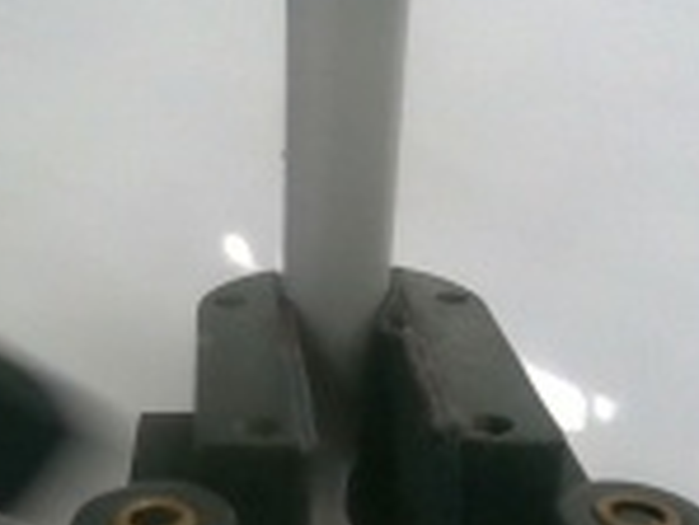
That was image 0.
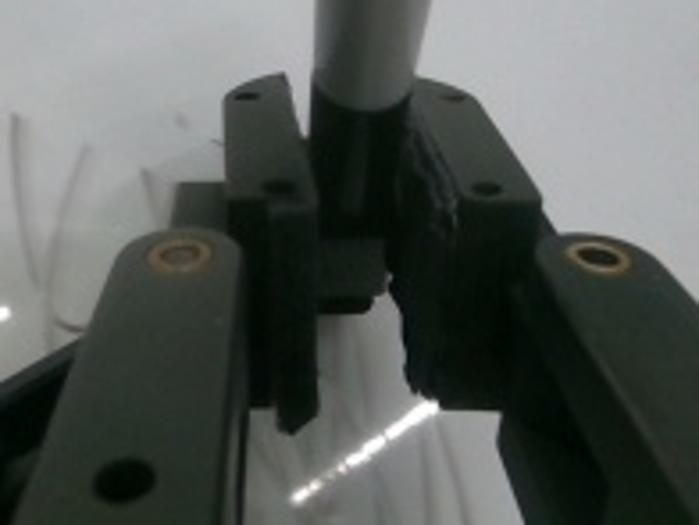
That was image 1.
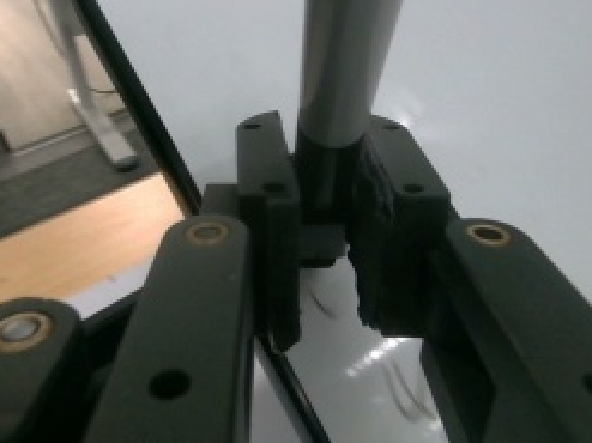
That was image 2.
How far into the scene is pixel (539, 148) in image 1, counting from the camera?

~14.7 cm

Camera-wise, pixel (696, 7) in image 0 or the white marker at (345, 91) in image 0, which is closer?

The white marker at (345, 91) in image 0

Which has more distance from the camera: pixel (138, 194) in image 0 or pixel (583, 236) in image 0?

Pixel (138, 194) in image 0

